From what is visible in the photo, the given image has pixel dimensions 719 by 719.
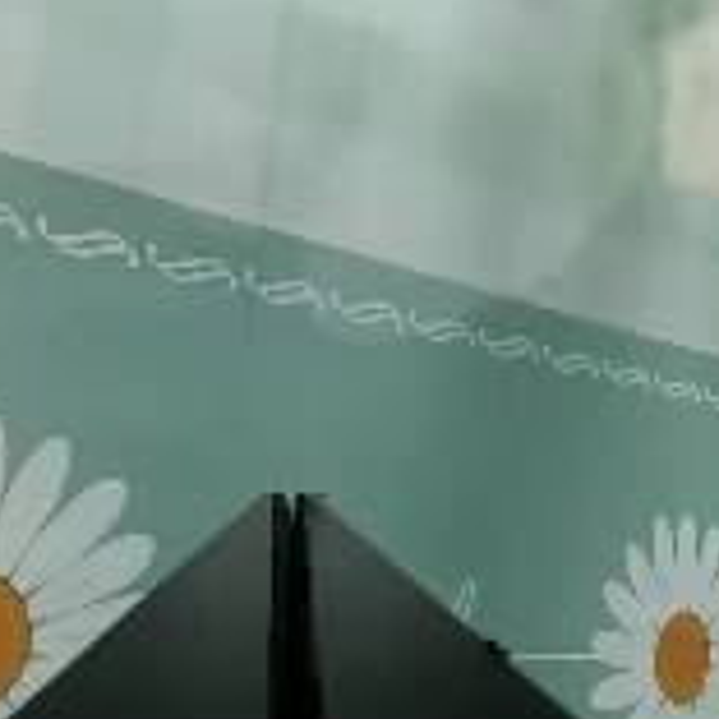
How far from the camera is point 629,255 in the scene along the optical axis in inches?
18.46

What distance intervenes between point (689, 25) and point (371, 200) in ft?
0.693

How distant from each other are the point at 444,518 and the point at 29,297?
17.0cm

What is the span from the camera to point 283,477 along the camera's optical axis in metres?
0.353

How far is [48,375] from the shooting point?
0.305 metres

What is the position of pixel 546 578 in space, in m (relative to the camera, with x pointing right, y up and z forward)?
(0.071, -0.084, 0.427)

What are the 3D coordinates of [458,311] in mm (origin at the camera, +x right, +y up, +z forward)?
(36, 18, 406)

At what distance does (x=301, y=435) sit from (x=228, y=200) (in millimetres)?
79

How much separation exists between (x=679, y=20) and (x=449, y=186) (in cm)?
16.9

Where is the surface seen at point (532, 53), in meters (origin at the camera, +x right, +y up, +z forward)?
(0.068, 0.120, 0.438)

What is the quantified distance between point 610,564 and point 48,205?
0.882 ft

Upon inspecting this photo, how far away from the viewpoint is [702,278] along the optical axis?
19.72 inches

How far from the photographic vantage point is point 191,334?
33.5 centimetres

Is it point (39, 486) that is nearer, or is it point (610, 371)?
point (39, 486)

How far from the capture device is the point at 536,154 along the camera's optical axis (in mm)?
436

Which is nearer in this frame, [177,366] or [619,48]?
[177,366]

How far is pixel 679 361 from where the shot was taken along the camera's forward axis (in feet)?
1.598

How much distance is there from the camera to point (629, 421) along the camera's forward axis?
1.521 ft

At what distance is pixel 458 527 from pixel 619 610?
0.319ft

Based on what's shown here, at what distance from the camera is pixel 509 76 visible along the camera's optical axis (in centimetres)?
42.9
